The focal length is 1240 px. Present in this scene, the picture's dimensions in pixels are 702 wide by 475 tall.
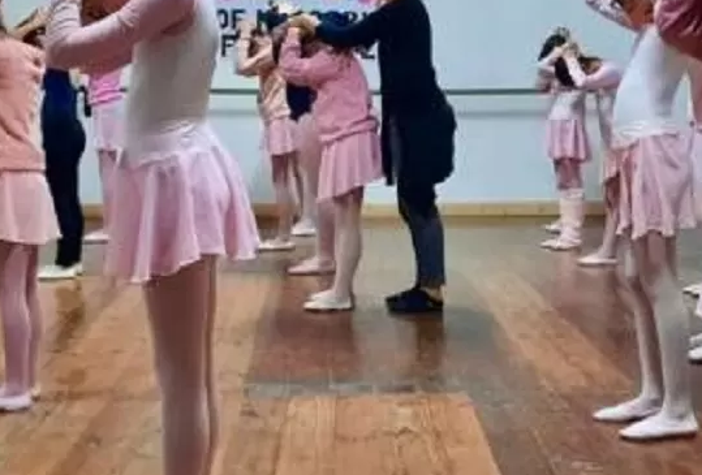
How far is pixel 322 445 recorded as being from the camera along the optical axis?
3192mm

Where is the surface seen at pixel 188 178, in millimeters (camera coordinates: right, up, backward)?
(-290, 105, -2208)

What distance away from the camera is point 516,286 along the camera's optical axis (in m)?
5.77

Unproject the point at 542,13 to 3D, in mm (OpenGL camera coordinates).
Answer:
(1392, 1631, -9037)

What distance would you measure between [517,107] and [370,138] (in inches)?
168

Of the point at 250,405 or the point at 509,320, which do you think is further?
the point at 509,320

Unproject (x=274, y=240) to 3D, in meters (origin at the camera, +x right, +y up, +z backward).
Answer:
(-0.45, -0.01, -7.31)

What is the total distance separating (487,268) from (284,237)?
1.30m

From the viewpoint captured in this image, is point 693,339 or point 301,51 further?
point 301,51

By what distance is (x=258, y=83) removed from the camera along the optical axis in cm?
847

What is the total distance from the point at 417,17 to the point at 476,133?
4.43 m

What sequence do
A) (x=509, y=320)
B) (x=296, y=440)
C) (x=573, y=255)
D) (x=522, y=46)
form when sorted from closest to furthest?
(x=296, y=440)
(x=509, y=320)
(x=573, y=255)
(x=522, y=46)

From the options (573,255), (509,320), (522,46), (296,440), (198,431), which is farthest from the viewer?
(522,46)

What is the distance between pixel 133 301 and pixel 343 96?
4.24 feet

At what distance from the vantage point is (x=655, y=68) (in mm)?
3131

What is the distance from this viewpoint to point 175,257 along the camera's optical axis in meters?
2.17

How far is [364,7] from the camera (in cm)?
902

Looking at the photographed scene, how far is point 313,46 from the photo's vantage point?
5497mm

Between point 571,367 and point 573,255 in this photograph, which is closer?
point 571,367

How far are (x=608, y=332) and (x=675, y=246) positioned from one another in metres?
1.50

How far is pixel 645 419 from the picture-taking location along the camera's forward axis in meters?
3.32

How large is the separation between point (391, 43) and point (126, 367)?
162cm

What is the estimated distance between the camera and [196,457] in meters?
2.32
